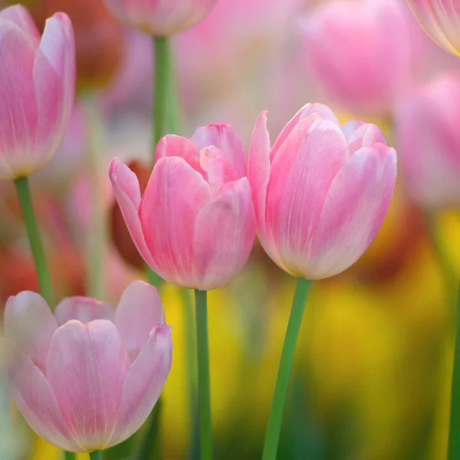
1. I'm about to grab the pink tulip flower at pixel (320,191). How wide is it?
0.051 metres
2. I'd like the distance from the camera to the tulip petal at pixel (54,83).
0.438 metres
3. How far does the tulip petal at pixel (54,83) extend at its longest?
0.058 metres
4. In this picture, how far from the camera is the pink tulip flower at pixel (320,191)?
0.406 metres
